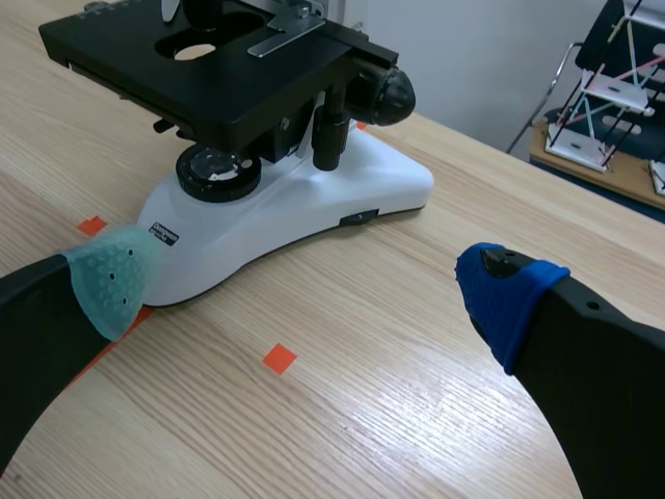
* **matching black knob (x, y):** (387, 96)
